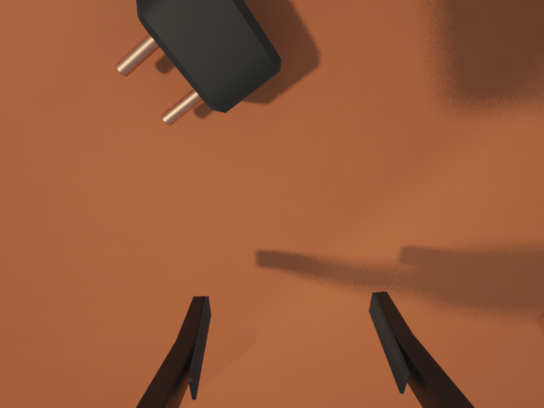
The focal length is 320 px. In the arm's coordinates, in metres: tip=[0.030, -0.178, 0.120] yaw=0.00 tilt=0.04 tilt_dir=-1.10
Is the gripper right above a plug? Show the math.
Plug: at (206, 50)
Where the gripper would land: (283, 248)
Error right in the image ~ -0.023 m
Error up in the image ~ 0.087 m
Image right, in the arm's axes = (cos(yaw), sin(yaw)) = (cos(0.00), sin(0.00)) = (1.000, 0.000)
Image up, in the arm's axes = (-sin(yaw), cos(yaw)) = (0.000, 1.000)
Move = error right * image right + error up * image up = -0.023 * (1.000, 0.000) + 0.087 * (0.000, 1.000) = (-0.023, 0.087) m
Target = tip + move = (0.030, -0.178) + (-0.023, 0.087) = (0.007, -0.091) m
Length of the move = sqrt((-0.023)**2 + 0.087**2) = 0.090 m
Lined up (within 0.02 m)? 0.090 >= 0.02, so no
